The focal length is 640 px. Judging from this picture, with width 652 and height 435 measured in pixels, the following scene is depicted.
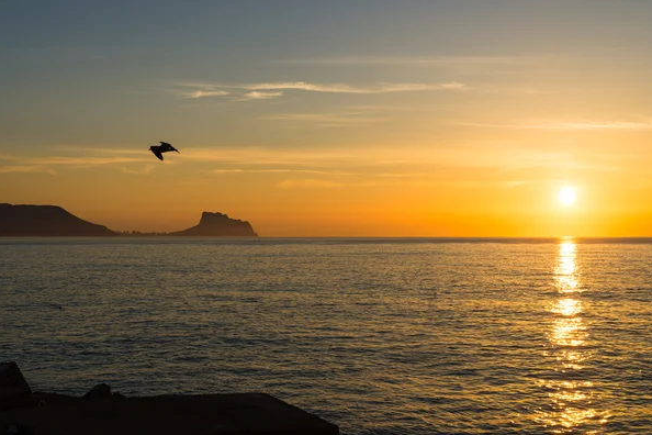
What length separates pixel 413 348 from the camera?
38.6 meters

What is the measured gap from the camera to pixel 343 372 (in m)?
31.7

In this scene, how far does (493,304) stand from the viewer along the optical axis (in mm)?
64844

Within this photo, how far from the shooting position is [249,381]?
97.3 ft

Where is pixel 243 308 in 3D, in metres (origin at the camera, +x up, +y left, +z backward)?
(-8.47, 7.74, -59.67)

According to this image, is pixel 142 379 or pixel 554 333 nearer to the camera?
pixel 142 379

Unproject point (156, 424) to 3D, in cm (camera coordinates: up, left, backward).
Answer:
(-534, 438, -1649)

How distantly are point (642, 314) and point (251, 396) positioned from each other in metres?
47.5

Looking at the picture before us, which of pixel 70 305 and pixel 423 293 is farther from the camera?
pixel 423 293

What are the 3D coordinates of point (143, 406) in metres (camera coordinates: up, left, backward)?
(-5.48, 5.29, -18.48)

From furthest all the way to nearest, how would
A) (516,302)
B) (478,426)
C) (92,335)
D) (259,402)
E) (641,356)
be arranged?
(516,302), (92,335), (641,356), (478,426), (259,402)

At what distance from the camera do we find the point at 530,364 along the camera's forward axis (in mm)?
34448

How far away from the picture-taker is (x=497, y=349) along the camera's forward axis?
38.7 m

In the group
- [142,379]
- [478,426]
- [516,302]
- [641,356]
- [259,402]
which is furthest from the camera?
[516,302]

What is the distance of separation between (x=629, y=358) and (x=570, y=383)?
7.99 meters

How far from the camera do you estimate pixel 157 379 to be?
99.4ft

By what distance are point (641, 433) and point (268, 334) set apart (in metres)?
25.9

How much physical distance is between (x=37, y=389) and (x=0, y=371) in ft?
26.7

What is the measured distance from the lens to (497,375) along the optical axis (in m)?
31.4

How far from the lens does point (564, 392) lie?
93.3ft

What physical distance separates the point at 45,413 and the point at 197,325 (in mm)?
30448

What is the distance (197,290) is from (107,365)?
148ft
